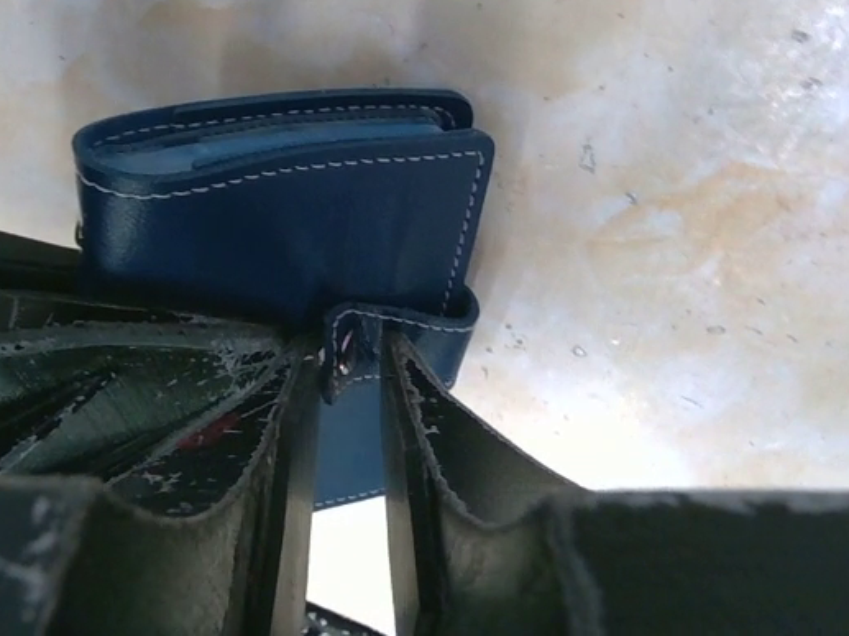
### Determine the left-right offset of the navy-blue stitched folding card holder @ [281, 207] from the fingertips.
10 millimetres to the left

